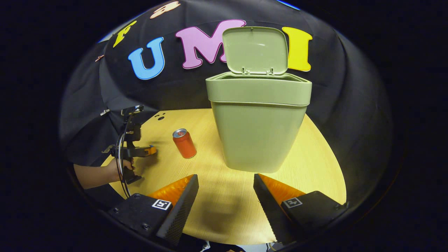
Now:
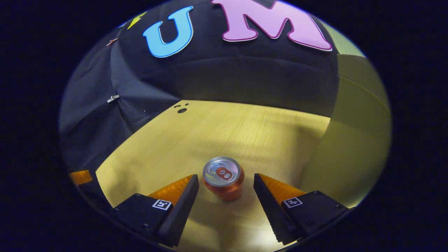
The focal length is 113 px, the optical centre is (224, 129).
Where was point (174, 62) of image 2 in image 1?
[153, 83]
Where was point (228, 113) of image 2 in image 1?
[190, 116]
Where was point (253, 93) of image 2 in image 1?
[205, 101]
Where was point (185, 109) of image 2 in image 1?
[163, 117]
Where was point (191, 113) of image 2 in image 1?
[168, 119]
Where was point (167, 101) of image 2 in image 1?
[148, 113]
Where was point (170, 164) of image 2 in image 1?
[158, 147]
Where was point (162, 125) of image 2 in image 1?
[148, 129]
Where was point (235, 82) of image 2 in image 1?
[193, 95]
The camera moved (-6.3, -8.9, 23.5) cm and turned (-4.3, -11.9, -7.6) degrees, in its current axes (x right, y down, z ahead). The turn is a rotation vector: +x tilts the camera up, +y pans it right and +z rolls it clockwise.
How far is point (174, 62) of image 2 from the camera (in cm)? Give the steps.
Match in image 1: (153, 83)
Lens distortion: too large to triangulate
Depth by eye ≈ 39.3 cm
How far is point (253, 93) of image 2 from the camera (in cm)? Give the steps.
Match in image 1: (205, 101)
Lens distortion: too large to triangulate
Depth by eye ≈ 42.3 cm
